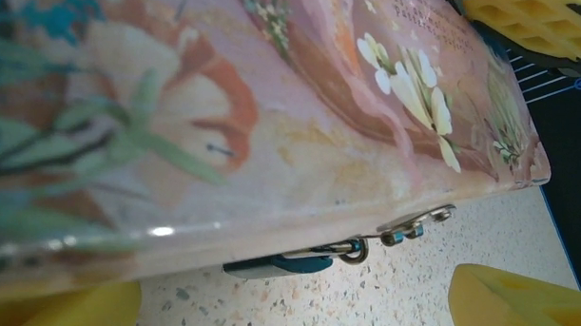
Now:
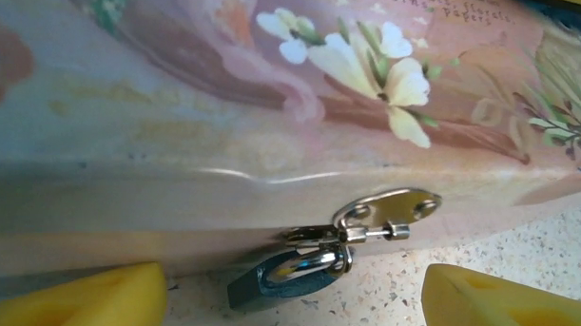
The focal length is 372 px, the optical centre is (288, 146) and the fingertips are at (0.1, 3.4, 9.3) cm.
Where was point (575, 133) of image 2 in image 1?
[511, 152]
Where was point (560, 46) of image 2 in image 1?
[495, 74]
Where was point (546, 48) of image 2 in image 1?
[490, 77]
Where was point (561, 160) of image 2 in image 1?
[509, 176]
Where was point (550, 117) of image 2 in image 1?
[500, 139]
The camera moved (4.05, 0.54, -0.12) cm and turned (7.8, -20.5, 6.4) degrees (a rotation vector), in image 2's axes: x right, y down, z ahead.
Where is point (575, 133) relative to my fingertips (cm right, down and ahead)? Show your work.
In image 1: (511, 152)
Lens distortion: small
Corrected for the turn = (511, 152) rotated by (-7.8, 20.5, -6.4) degrees = (760, 171)
Disparity in x = 760 - 575 = 185 px
Pixels from centre = 760 - 288 = 472 px
Depth = (focal length * move right - pixels from centre * move ahead) / disparity = (372 * 4.05 - 472 * (-0.12)) / 185 = (1506.6 - (-56.64)) / 185 = 1563.24 / 185 = 8.4 cm
Right of the camera = (x - centre x) * depth / focal length = (575 - 288) * 8.4 / 372 = 6.5 cm
Down from the camera = (y - centre y) * depth / focal length = (133 - 146) * 8.4 / 372 = -0.3 cm
From the fingertips = (right, down, depth) - fingertips = (6.5, -0.3, 8.4) - (0.1, 3.4, 9.3) = (6.4, -3.7, -0.9) cm
If I closed now, would that point be between the fingertips? no
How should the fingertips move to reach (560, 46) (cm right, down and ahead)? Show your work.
In image 1: (495, 74)
Lens distortion: small
Corrected for the turn = (495, 74) rotated by (-7.8, 20.5, -6.4) degrees = (704, 72)
Disparity in x = 704 - 560 = 144 px
Pixels from centre = 704 - 288 = 416 px
Depth = (focal length * move right - pixels from centre * move ahead) / disparity = (372 * 4.05 - 416 * (-0.12)) / 144 = (1506.6 - (-49.92)) / 144 = 1556.52 / 144 = 10.8 cm
Right of the camera = (x - centre x) * depth / focal length = (560 - 288) * 10.8 / 372 = 7.9 cm
Down from the camera = (y - centre y) * depth / focal length = (46 - 146) * 10.8 / 372 = -2.9 cm
From the fingertips = (right, down, depth) - fingertips = (7.9, -2.9, 10.8) - (0.1, 3.4, 9.3) = (7.8, -6.3, 1.5) cm
If I closed now, would that point be between the fingertips? no
